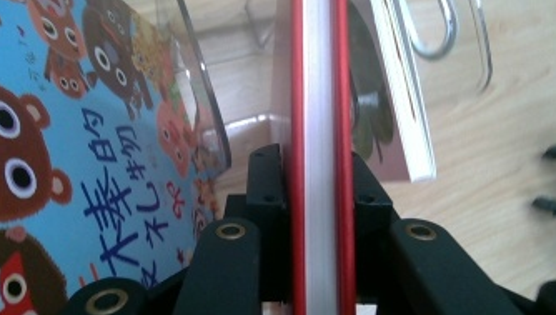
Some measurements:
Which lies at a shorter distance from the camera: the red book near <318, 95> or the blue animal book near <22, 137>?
the red book
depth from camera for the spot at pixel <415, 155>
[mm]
207 mm
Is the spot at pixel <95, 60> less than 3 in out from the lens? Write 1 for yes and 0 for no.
0
